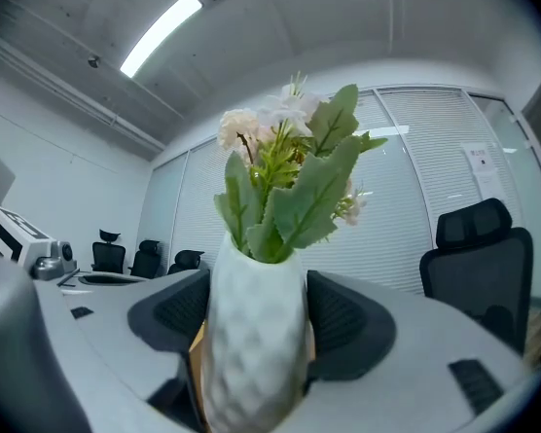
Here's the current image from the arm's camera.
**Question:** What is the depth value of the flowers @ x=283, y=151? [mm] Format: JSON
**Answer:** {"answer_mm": 84}

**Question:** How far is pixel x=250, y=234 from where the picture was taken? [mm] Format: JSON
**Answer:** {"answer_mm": 83}

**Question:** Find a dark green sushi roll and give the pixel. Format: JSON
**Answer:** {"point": null}

